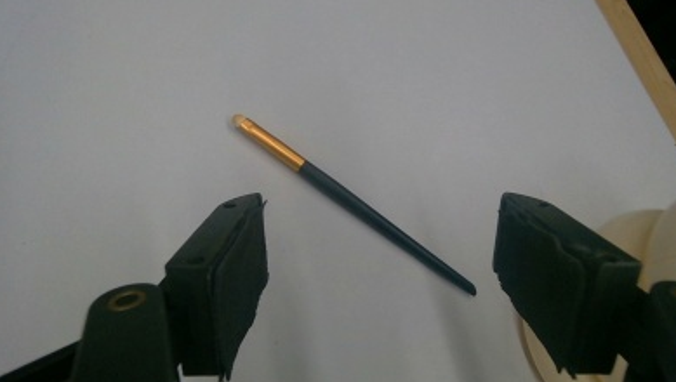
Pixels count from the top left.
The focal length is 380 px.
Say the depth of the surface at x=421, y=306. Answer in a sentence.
The camera is 18.2 cm from the surface at x=421, y=306.
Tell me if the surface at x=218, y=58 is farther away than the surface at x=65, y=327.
Yep.
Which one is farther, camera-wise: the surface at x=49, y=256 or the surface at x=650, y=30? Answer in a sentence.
The surface at x=650, y=30 is further away.
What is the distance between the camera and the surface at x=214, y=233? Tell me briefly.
7.8 cm.
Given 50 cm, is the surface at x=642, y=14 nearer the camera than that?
Nope.
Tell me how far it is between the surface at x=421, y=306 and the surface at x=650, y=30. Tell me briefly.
roughly 157.0 cm
